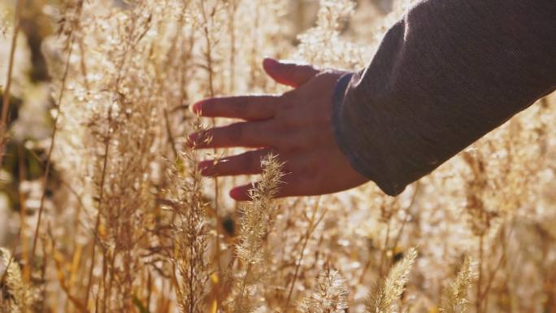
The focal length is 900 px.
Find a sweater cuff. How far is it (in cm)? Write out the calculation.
Location: (349, 142)
Edges: (336, 82), (388, 194)
Span in pixels = √((388 - 336)² + (194 - 82)²) = 123 px
Actual span ≈ 10.3 cm
Depth = focal length · actual span / span in pixels = 900 · 10.3 / 123 = 75.4 cm
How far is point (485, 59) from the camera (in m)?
0.669
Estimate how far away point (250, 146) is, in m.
0.794
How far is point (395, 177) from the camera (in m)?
0.737
